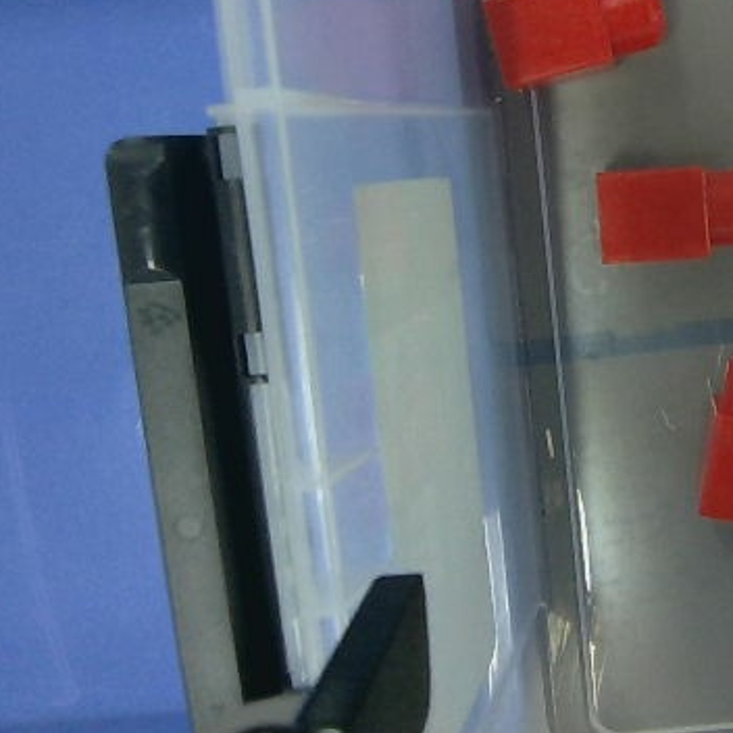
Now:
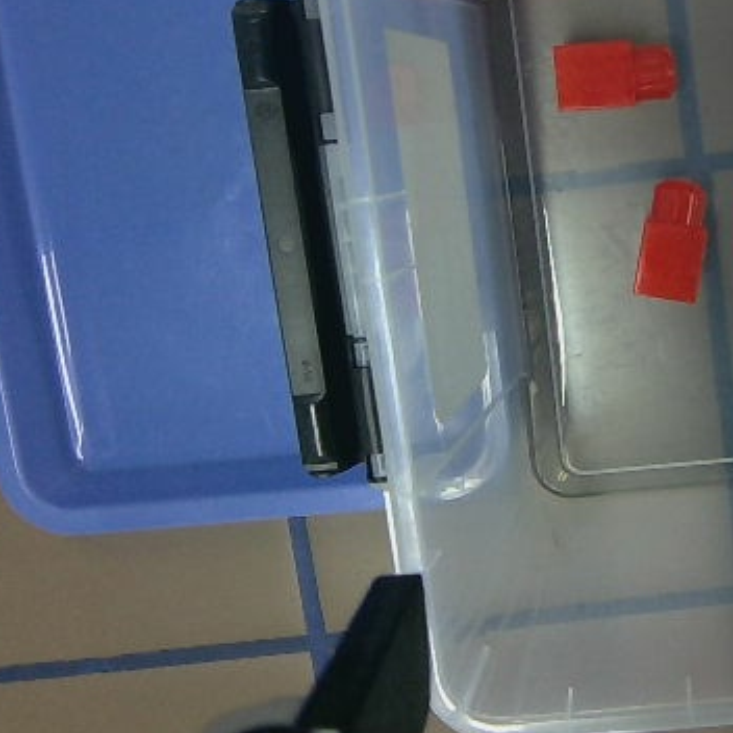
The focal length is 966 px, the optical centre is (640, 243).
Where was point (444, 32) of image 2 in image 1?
[446, 163]
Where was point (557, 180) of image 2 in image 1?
[590, 344]
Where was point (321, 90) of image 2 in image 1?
[245, 294]
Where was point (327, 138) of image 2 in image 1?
[253, 371]
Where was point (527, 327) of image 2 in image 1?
[547, 542]
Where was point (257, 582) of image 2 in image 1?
out of view
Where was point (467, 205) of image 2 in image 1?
[473, 409]
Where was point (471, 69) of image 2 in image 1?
[481, 203]
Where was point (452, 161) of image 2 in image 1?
[454, 353]
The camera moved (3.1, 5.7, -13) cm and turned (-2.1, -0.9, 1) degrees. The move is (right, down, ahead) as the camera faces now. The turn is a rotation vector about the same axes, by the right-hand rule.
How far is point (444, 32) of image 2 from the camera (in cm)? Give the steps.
Match in image 1: (446, 163)
Lens distortion: small
Without the rotation = (446, 163) rotated by (2.1, 0.9, -1) degrees = (459, 131)
Parallax in y = 131 - 32 = 99 px
Pixels from centre = 131 - 243 = -112 px
Depth = (focal length × move down - pixels from centre × move ahead) / parallax = (966 × 5.7 - (-112) × (-13)) / 99 = (5506.2 - 1456) / 99 = 4050.2 / 99 = 40.9 cm
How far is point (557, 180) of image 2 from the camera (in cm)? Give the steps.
Match in image 1: (590, 344)
Lens distortion: small
Without the rotation = (590, 344) rotated by (2.1, 0.9, -1) degrees = (607, 309)
Parallax in y = 309 - 180 = 129 px
Pixels from centre = 309 - 243 = 66 px
Depth = (focal length × move down - pixels from centre × move ahead) / parallax = (966 × 5.7 - 66 × (-13)) / 129 = (5506.2 - (-858)) / 129 = 6364.2 / 129 = 49.3 cm
